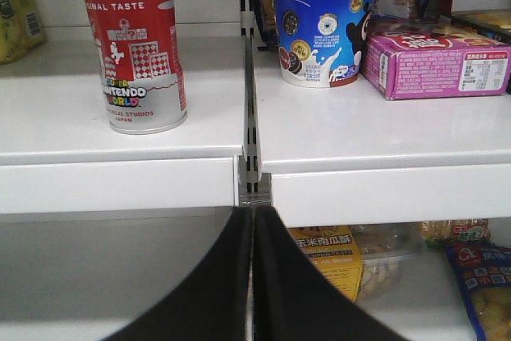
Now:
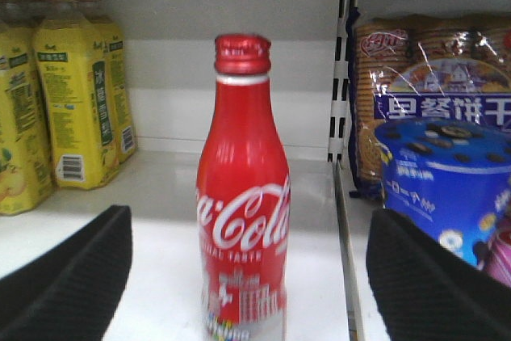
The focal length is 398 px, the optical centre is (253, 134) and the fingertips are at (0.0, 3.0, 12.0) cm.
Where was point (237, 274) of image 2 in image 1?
[124, 26]
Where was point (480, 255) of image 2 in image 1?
[355, 42]
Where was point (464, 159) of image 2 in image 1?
out of view
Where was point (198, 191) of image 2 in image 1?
out of view
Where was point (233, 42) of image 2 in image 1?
out of view
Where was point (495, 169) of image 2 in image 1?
out of view
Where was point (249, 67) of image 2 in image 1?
out of view
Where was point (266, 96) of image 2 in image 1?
out of view
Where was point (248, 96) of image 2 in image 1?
out of view
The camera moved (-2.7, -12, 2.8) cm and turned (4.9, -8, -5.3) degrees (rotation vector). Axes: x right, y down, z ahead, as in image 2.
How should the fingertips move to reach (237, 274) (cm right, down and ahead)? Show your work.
In image 1: (124, 26)
Lens distortion: small
With the camera's turn undone = (124, 26) rotated by (-4.9, 8, 5.3) degrees = (193, 56)
Parallax in y = 56 − 274 = -218 px
Pixels from centre = 56 − 134 = -78 px
Depth = (focal length × move down − pixels from centre × move ahead) ÷ parallax = (398 × (-12) − (-78) × 2.8) ÷ (-218) = (-4776 − (-218.4)) ÷ (-218) = -4557.6 ÷ (-218) = 20.9 cm
Right of the camera = (x − centre x) × depth ÷ focal length = (237 − 253) × 20.9 ÷ 398 = -0.8 cm
Down from the camera = (y − centre y) × depth ÷ focal length = (274 − 134) × 20.9 ÷ 398 = 7.4 cm
From the fingertips = (right, down, depth) − fingertips = (-0.8, 7.4, 20.9) − (0.0, 3.0, 12.0) = (-0.8, 4.4, 8.9) cm
If I closed now, would that point be between the fingertips? no
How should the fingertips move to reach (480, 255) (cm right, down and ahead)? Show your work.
In image 1: (355, 42)
Lens distortion: small
With the camera's turn undone = (355, 42) rotated by (-4.9, 8, 5.3) degrees = (422, 86)
Parallax in y = 86 − 255 = -169 px
Pixels from centre = 86 − 134 = -48 px
Depth = (focal length × move down − pixels from centre × move ahead) ÷ parallax = (398 × (-12) − (-48) × 2.8) ÷ (-169) = (-4776 − (-134.4)) ÷ (-169) = -4641.6 ÷ (-169) = 27.5 cm
Right of the camera = (x − centre x) × depth ÷ focal length = (480 − 253) × 27.5 ÷ 398 = 15.7 cm
Down from the camera = (y − centre y) × depth ÷ focal length = (255 − 134) × 27.5 ÷ 398 = 8.4 cm
From the fingertips = (right, down, depth) − fingertips = (15.7, 8.4, 27.5) − (0.0, 3.0, 12.0) = (15.7, 5.4, 15.5) cm
If I closed now, would that point be between the fingertips? no
